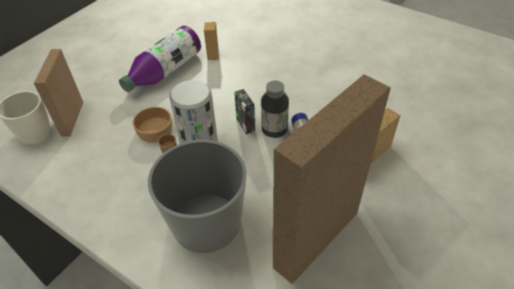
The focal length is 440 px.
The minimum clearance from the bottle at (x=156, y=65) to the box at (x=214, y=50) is 1.0cm.
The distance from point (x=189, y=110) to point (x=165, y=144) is 12.9cm.
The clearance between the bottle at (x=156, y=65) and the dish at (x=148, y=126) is 6.1cm.
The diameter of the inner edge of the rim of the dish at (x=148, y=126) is 6.4cm.
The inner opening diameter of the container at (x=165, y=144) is 2.8cm.
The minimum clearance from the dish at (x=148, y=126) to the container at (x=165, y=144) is 0.6cm.
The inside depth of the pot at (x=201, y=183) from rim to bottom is 11.0cm.
